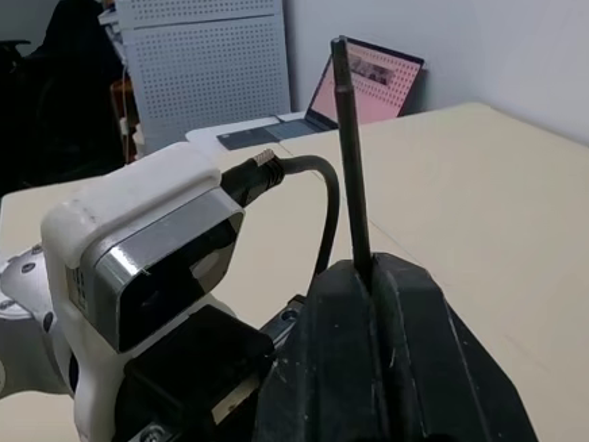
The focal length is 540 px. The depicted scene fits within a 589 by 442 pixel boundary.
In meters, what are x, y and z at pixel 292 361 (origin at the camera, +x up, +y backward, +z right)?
(-0.018, -0.069, 0.000)

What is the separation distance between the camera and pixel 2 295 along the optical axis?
0.725 ft

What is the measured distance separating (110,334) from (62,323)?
0.98 inches

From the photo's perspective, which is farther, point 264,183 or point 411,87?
point 411,87

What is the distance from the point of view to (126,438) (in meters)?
0.17

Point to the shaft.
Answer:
(347, 152)

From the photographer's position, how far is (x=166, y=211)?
133 millimetres

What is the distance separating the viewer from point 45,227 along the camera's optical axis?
0.424 feet

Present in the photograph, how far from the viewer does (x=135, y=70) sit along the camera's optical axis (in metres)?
1.30

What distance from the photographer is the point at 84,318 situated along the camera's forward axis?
0.480ft

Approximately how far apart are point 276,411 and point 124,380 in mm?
117

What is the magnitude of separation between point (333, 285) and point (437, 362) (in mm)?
20

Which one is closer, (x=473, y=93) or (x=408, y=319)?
(x=408, y=319)

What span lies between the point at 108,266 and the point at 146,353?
0.05m

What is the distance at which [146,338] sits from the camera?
0.513 ft

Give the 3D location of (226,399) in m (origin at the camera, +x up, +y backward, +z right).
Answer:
(-0.053, -0.159, -0.020)

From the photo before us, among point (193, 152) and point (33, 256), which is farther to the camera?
point (33, 256)

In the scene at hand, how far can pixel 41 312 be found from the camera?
0.687ft
